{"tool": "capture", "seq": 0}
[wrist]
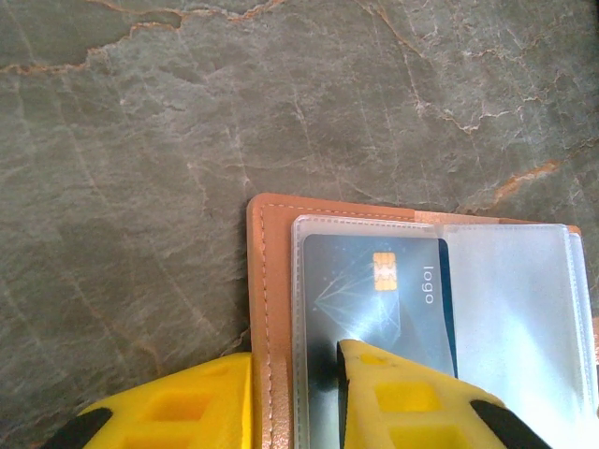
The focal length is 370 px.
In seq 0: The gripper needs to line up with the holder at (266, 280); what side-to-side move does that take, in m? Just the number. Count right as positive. -0.008
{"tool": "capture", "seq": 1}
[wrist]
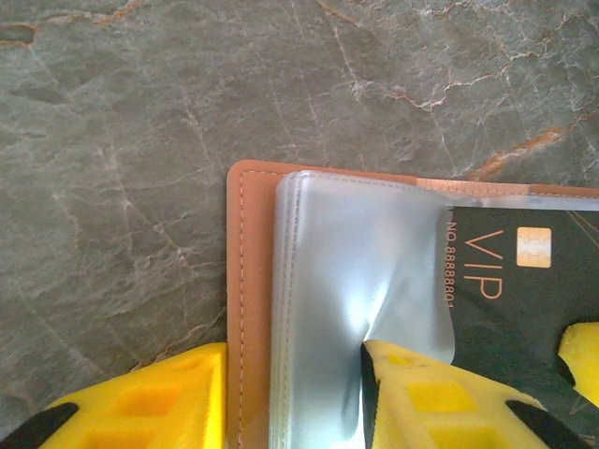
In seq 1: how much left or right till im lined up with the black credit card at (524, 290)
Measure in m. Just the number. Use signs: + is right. +0.062
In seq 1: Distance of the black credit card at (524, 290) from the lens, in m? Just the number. 0.101
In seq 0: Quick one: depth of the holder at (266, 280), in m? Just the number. 0.092
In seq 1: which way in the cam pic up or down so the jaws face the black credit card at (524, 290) up
